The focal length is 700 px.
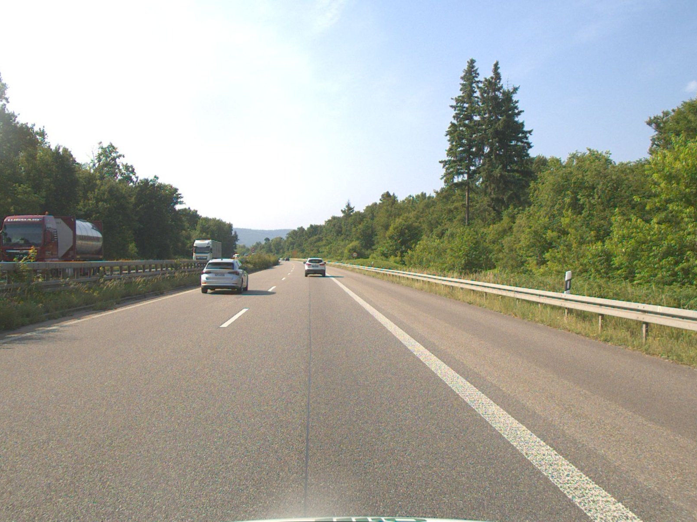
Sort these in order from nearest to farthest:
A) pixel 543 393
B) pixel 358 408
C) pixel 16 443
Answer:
pixel 16 443 < pixel 358 408 < pixel 543 393

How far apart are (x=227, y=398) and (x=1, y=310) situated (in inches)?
357

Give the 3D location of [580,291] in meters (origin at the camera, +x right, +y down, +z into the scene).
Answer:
(6.28, 0.78, 19.22)

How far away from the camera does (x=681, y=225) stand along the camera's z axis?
2108 centimetres

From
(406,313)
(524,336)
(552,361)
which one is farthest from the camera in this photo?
(406,313)

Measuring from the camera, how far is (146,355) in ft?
36.8

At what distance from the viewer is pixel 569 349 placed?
41.8 feet

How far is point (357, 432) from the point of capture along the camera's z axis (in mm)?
6333

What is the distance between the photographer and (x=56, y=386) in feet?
28.1

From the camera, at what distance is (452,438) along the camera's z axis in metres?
6.27

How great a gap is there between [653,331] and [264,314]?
1001cm

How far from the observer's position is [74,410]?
716cm

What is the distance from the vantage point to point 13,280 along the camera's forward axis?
18.0 metres

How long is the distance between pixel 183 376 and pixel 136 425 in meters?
2.76

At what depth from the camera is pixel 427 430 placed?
6.45m

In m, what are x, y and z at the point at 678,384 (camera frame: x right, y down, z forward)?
(4.24, 1.51, 9.16)

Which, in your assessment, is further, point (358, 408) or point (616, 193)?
point (616, 193)

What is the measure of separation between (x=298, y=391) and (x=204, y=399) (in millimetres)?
1106

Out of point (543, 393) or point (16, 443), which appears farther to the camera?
point (543, 393)

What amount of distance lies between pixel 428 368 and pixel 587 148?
48.0 meters

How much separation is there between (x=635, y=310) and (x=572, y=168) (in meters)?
43.9

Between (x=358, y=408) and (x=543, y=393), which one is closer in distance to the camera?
(x=358, y=408)

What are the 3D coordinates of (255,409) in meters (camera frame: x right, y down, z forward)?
(-0.97, 1.48, 7.30)
